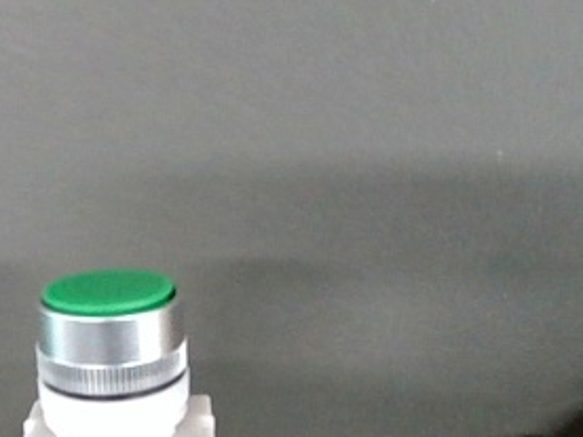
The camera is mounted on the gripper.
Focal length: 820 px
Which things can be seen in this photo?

A green push button with a silver metallic collar and a white base is visible against a plain dark grey background.

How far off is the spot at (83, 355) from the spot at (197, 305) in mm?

approx. 82 mm

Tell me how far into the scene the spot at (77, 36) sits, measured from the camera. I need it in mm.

approx. 200 mm

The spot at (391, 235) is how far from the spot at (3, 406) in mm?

approx. 116 mm

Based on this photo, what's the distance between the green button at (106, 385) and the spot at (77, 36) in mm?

approx. 99 mm

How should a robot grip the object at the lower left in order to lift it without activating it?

It should grip the object by the sides of its body and avoid pressing down on the top.

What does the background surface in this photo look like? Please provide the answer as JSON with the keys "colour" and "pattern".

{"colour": "dark grey", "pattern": "plain"}

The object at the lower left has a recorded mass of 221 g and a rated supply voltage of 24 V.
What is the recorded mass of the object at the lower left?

The recorded mass of the object is 221 g.

